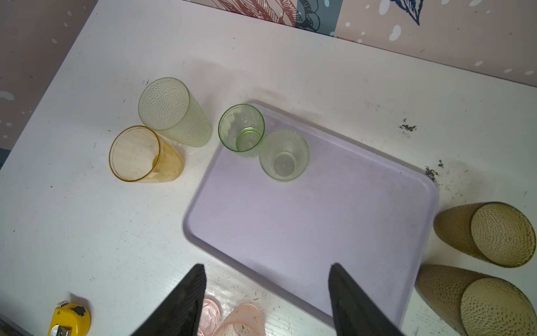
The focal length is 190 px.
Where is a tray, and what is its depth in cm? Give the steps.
Location: (305, 232)
Edge pixels: (204, 175), (419, 266)
Size in pixels = √((419 − 204)² + (266 − 175)²) = 233 px
Real size ≈ 38.6 cm
Depth = focal length × real size / size in pixels = 190 × 38.6 / 233 = 31.5 cm
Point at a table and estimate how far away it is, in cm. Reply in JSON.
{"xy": [87, 217], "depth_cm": 37.0}
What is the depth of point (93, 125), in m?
0.409
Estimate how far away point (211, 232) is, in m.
0.341
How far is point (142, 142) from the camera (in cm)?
32.8
